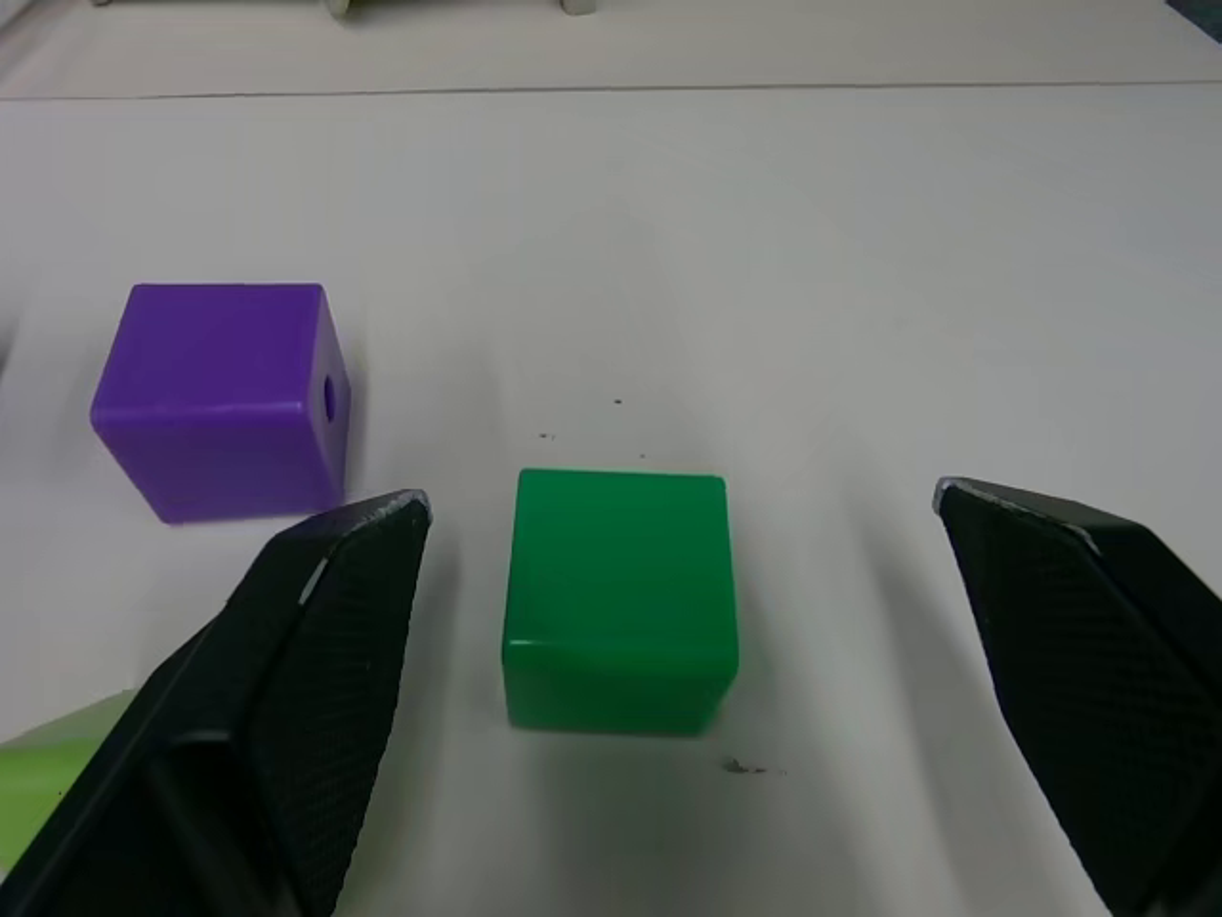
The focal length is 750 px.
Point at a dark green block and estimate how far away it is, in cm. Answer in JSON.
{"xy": [623, 595], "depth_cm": 9.9}
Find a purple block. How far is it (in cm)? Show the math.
Location: (220, 402)
Opposite edges: (92, 404), (350, 404)
Span in the image = 350 - 92 = 258 px
Real span ≈ 4.1 cm
Depth = focal length · real span / span in the image = 750 · 4.1 / 258 = 11.9 cm
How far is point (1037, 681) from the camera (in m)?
0.081
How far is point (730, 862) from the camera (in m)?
0.108
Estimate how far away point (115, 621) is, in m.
0.125
